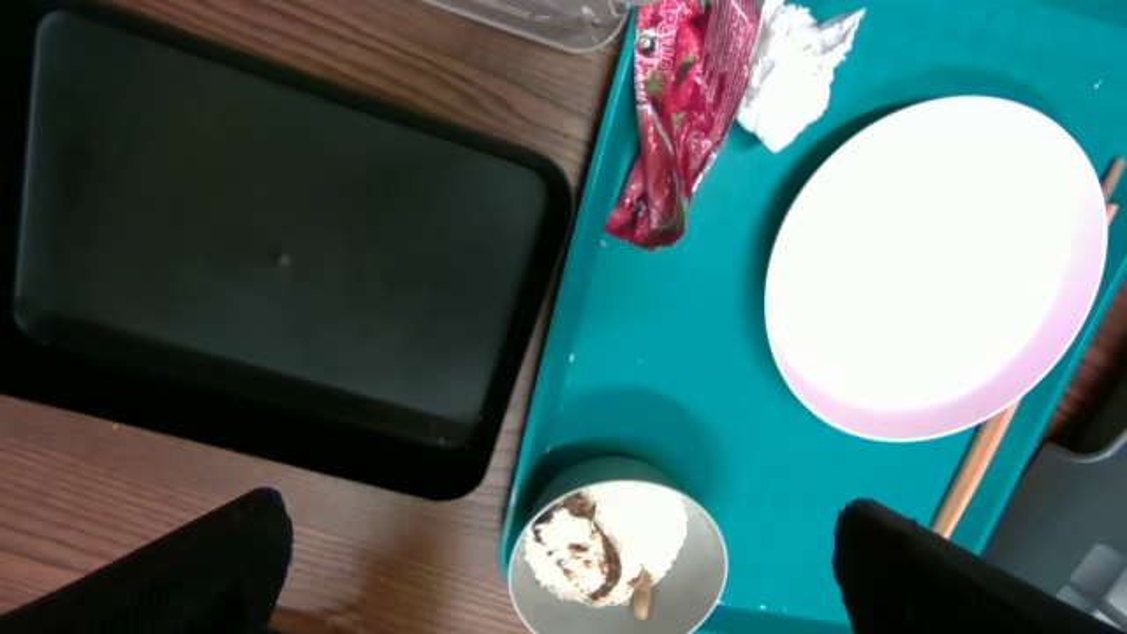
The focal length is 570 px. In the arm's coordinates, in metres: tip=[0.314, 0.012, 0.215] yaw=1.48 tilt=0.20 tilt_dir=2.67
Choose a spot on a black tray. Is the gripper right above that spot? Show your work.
Black tray: at (284, 245)
Going straight down, the gripper lands at: (532, 274)
Error right in the picture ~ -0.129 m
Error up in the picture ~ 0.015 m
Picture right, in the arm's axes = (cos(yaw), sin(yaw)) = (cos(1.48), sin(1.48)) = (0.091, 0.996)
Picture up, in the arm's axes = (-sin(yaw), cos(yaw)) = (-0.996, 0.091)
Move = error right * picture right + error up * picture up = -0.129 * (0.091, 0.996) + 0.015 * (-0.996, 0.091) = (-0.027, -0.127) m
Goal = tip + move = (0.314, 0.012) + (-0.027, -0.127) = (0.287, -0.115) m
Length of the move = sqrt((-0.027)**2 + (-0.127)**2) = 0.130 m
Lined up (within 0.02 m)? 0.130 >= 0.02, so no
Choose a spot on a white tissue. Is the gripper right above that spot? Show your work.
White tissue: at (800, 51)
Going straight down, the gripper lands at: (532, 274)
Error right in the picture ~ 0.116 m
Error up in the picture ~ 0.105 m
Picture right, in the arm's axes = (cos(yaw), sin(yaw)) = (cos(1.48), sin(1.48)) = (0.091, 0.996)
Picture up, in the arm's axes = (-sin(yaw), cos(yaw)) = (-0.996, 0.091)
Move = error right * picture right + error up * picture up = 0.116 * (0.091, 0.996) + 0.105 * (-0.996, 0.091) = (-0.094, 0.125) m
Goal = tip + move = (0.314, 0.012) + (-0.094, 0.125) = (0.220, 0.137) m
Length of the move = sqrt((-0.094)**2 + 0.125**2) = 0.156 m
Lined up (within 0.02 m)? 0.156 >= 0.02, so no
